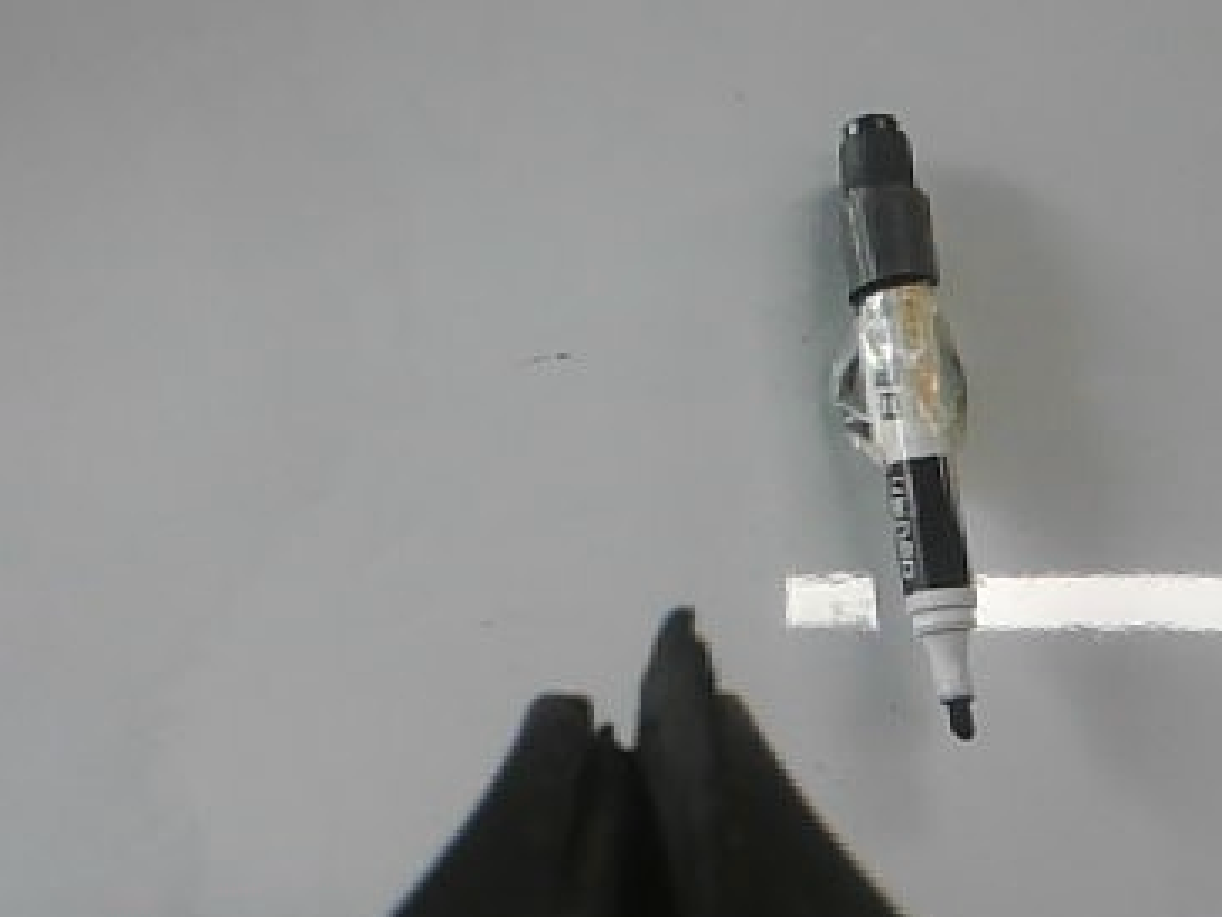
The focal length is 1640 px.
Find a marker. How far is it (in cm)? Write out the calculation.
Pixel: (898, 374)
Opposite edges: (887, 114), (913, 634)
Size in pixels = sqrt((913 - 887)^2 + (634 - 114)^2) = 521 px
Physical size ≈ 11.5 cm
Depth = focal length * physical size / size in pixels = 1640 * 11.5 / 521 = 36.2 cm
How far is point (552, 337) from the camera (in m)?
0.380
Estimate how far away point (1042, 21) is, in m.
0.392
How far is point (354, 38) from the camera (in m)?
0.394
